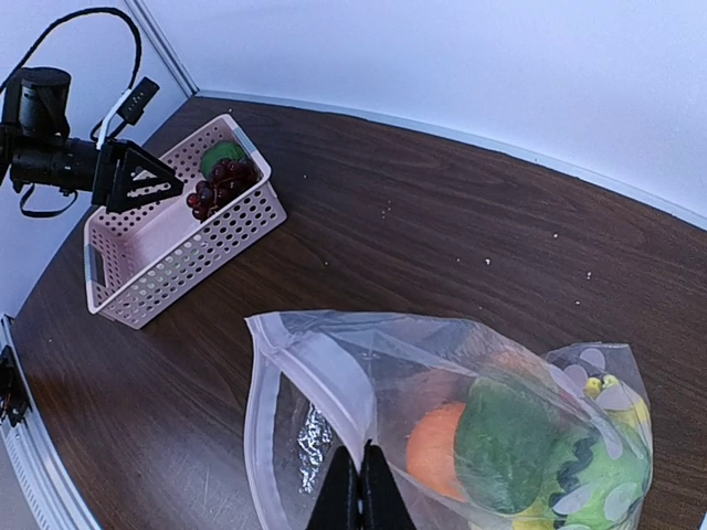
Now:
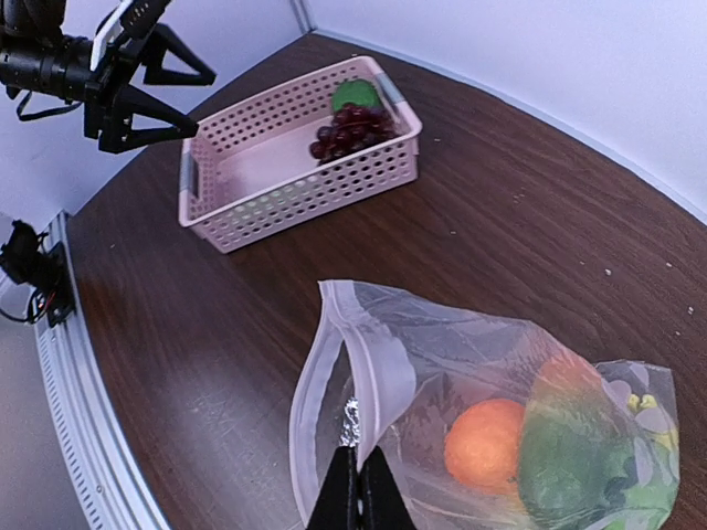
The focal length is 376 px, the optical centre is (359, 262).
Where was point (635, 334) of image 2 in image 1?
[528, 315]
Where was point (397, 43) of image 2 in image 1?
[265, 88]
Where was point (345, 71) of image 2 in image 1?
[209, 132]
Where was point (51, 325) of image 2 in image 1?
[13, 424]
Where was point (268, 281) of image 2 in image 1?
[176, 346]
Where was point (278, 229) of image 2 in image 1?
[176, 296]
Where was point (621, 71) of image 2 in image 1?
[463, 58]
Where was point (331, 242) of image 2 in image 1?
[222, 298]
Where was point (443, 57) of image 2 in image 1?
[306, 92]
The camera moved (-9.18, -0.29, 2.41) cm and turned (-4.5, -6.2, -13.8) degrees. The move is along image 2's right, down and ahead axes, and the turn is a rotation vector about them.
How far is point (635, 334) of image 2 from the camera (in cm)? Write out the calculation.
In image 1: (528, 315)
Lens distortion: too large to triangulate
Depth ≈ 30.4 cm
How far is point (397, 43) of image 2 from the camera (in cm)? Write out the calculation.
In image 1: (265, 88)
Lens distortion: too large to triangulate
Depth ≈ 62.3 cm
